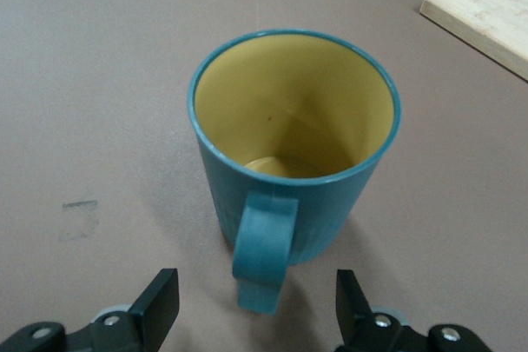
How far should you strafe to line up with the cup seen at [295, 110]?

Right 2.0 cm

How should I move — left/right, up/down — so the gripper aims at the handle seen at [264, 237]?

Right 0.6 cm; up 4.4 cm

Ignoring left-right and up-down, how far ahead of the fingers along the gripper's axis is the cup seen at [295, 110]?

Roughly 3.5 cm

